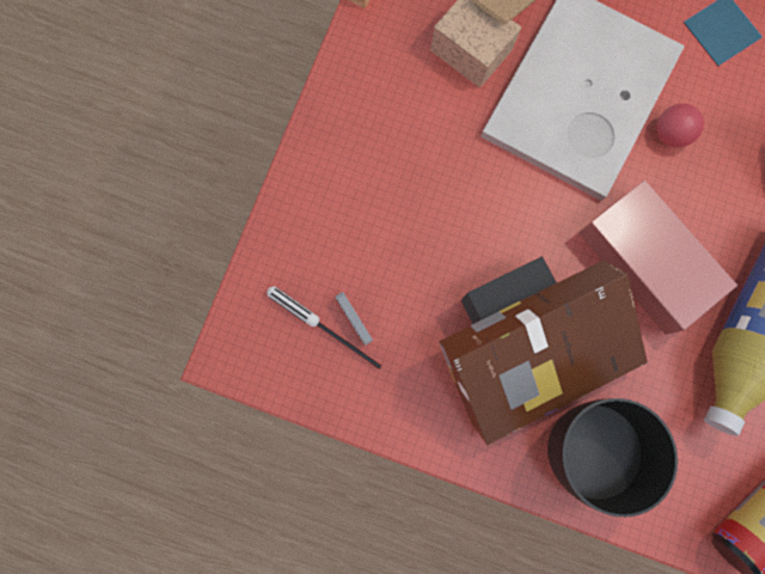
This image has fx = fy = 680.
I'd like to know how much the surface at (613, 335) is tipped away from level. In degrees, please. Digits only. 34
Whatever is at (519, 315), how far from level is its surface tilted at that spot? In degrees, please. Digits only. 56
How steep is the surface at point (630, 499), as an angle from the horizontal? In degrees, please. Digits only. 85
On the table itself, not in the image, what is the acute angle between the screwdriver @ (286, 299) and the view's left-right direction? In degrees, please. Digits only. 35
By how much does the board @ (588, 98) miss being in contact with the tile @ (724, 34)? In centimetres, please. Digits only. 2.5
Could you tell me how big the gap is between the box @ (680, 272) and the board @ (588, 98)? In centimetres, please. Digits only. 1.0
